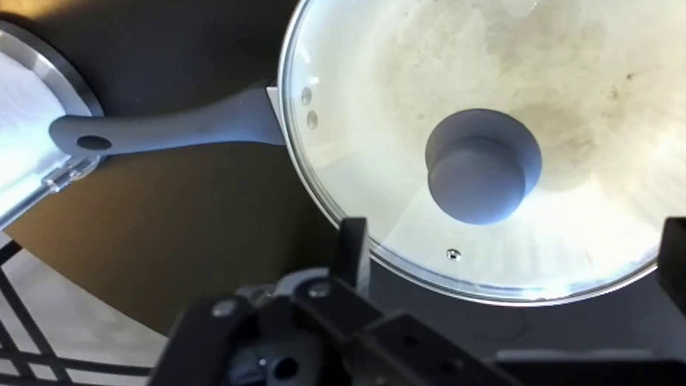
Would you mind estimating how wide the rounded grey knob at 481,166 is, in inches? Approximately 2.5 inches.
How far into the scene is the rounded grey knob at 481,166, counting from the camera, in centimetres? Approximately 27.6 centimetres.
